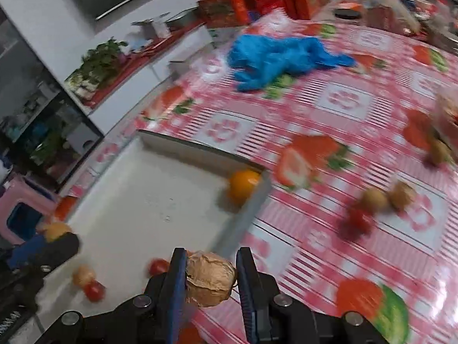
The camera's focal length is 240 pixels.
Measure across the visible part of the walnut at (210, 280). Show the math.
Real span ≈ 2.8 cm
Endpoints: (209, 307), (212, 252)
Apparent span = sqrt((212 - 209)^2 + (307 - 252)^2) = 55 px
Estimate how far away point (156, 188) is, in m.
0.29
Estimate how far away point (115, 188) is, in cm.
32.5
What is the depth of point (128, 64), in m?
1.48
